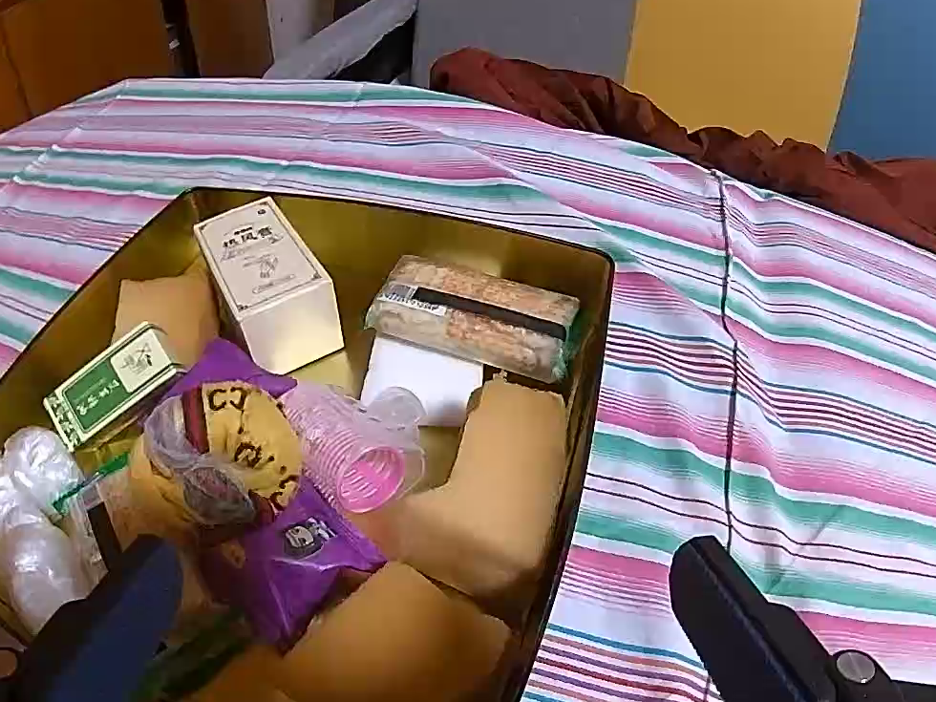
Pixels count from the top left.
Question: After applying np.flipud to the image, which would appear higher, the pink roller near x=352, y=452 or the purple packet near x=303, y=558?
Answer: The purple packet

Question: Between the cream box near x=266, y=279 and the image centre, which has the larger pixel x-coordinate, the centre or the object?
Answer: The centre

Question: If this image were a map with north pointing up, which of the pink roller near x=352, y=452 or the purple packet near x=303, y=558 would lie further north?
Answer: The pink roller

